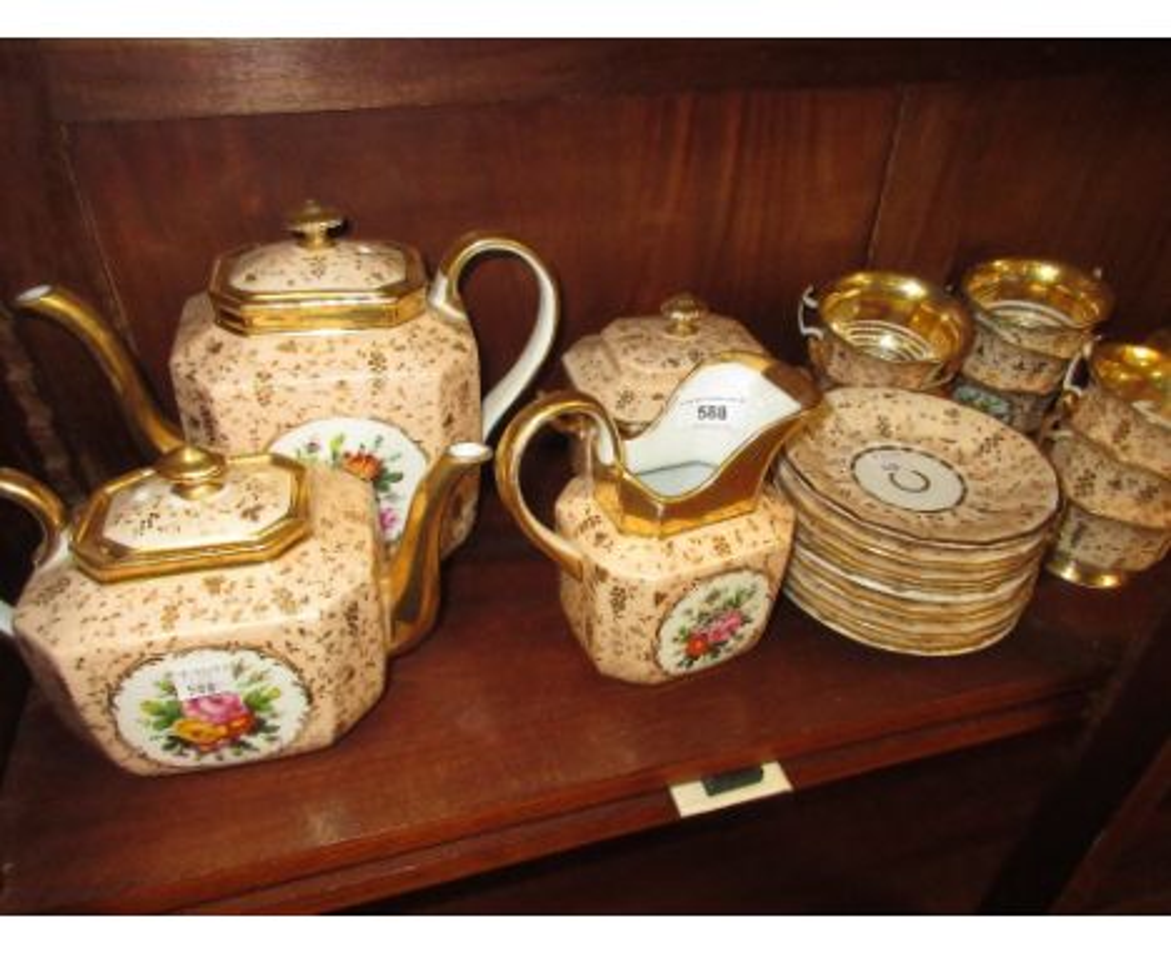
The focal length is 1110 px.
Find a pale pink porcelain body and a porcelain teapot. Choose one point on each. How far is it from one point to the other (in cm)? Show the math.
Pale pink porcelain body: pixel (221, 644), depth ~ 44.3 cm
Porcelain teapot: pixel (326, 359), depth ~ 50.6 cm
Difference across the image ~ 12.4 cm
Depth difference = 50.6 - 44.3 = 6.3 cm
Total distance = sqrt(difference across the image**2 + depth difference**2) = sqrt(12.4**2 + 6.3**2) = 13.9 cm
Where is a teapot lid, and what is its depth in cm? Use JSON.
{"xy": [193, 516], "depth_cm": 45.3}
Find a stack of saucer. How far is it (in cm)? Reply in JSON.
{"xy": [917, 521], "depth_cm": 54.7}
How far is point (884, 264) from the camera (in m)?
0.689
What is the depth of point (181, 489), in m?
0.457
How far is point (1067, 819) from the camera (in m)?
0.562
